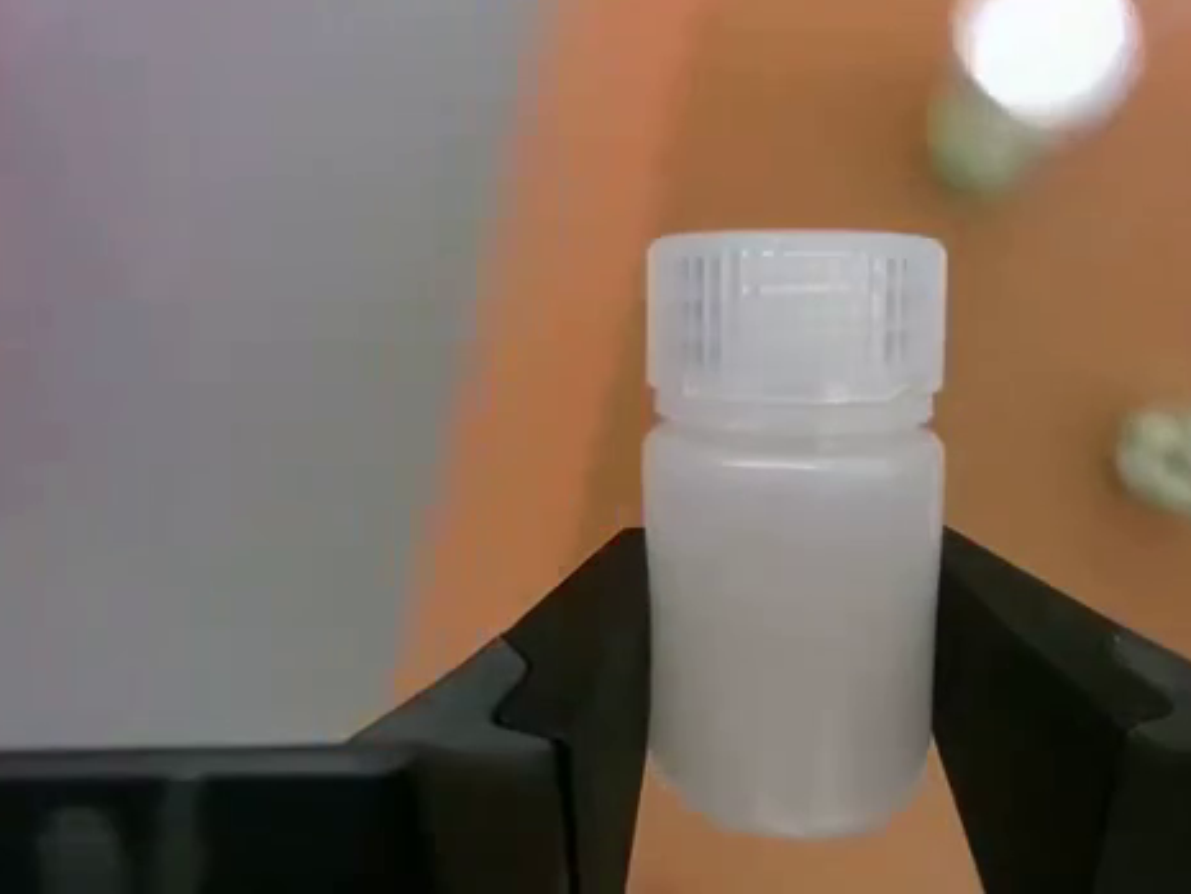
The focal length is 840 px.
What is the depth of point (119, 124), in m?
0.230
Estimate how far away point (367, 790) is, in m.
0.035
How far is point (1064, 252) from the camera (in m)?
0.193
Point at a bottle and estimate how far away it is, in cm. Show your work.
Position in the image: (792, 457)
Edge pixels: (788, 836), (795, 231)
Size in pixels = sqrt((795 - 788)**2 + (836 - 231)**2) = 605 px
True size ~ 6.3 cm
Distance = focal length * true size / size in pixels = 840 * 6.3 / 605 = 8.7 cm
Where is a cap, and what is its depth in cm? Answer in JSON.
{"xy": [792, 313], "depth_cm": 8.2}
